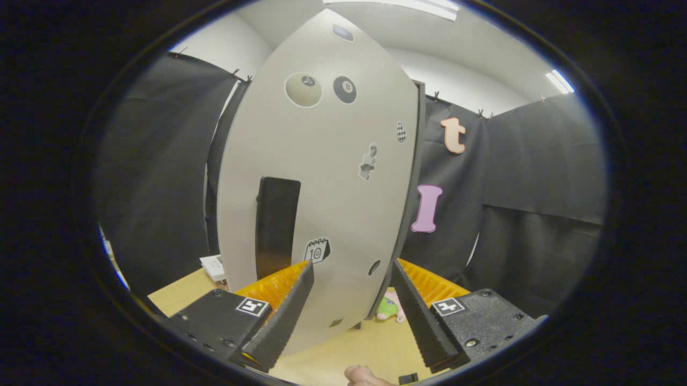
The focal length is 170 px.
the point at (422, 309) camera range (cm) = 7.2
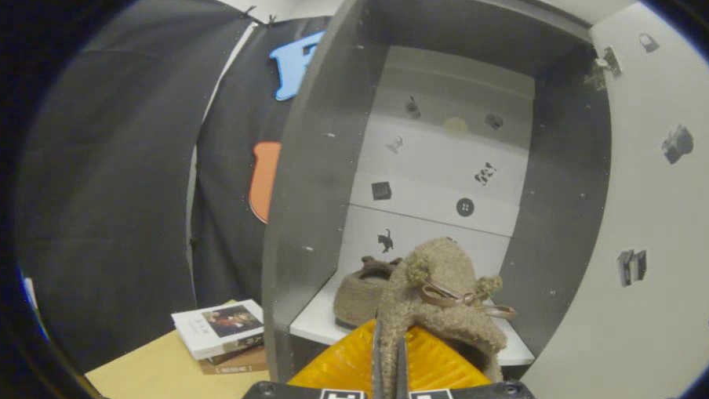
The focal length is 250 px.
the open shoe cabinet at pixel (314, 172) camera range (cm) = 30.7
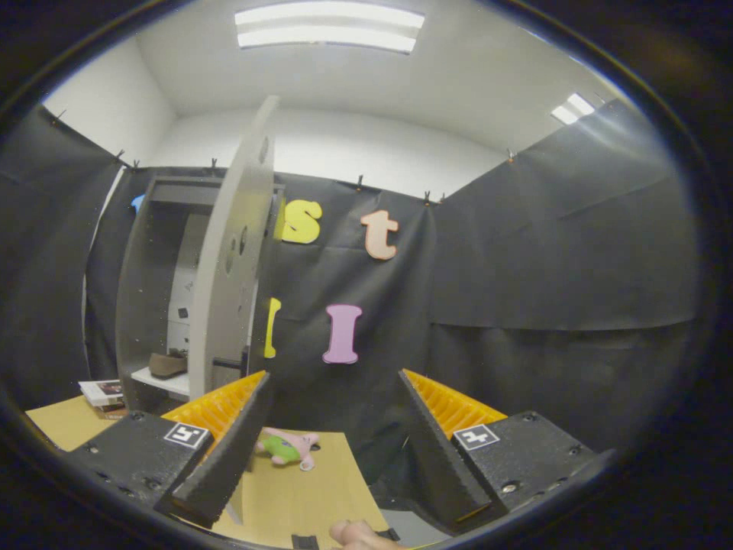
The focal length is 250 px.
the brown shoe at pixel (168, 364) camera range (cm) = 47.7
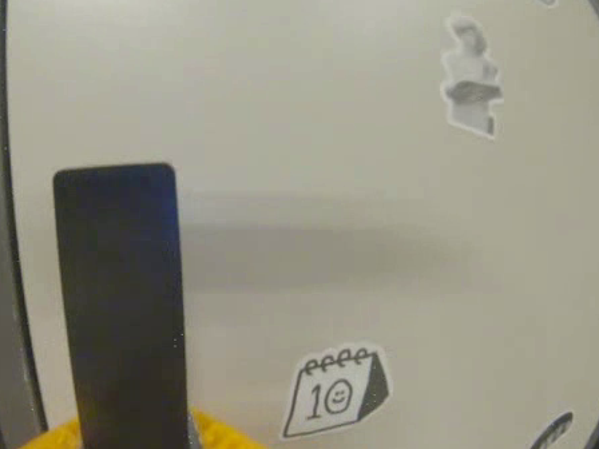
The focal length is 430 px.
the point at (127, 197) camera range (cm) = 9.2
